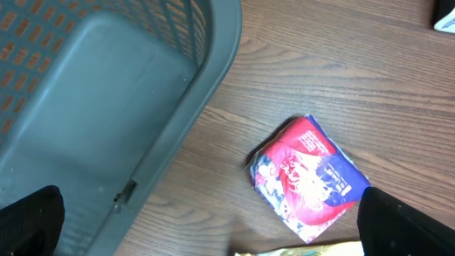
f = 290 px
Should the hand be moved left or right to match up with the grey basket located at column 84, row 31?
left
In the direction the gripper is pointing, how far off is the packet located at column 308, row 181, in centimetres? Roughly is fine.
22 centimetres
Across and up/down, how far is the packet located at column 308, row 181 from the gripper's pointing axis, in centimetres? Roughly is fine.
right by 14 centimetres / down by 19 centimetres
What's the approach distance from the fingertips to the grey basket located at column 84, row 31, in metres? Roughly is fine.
0.39 metres
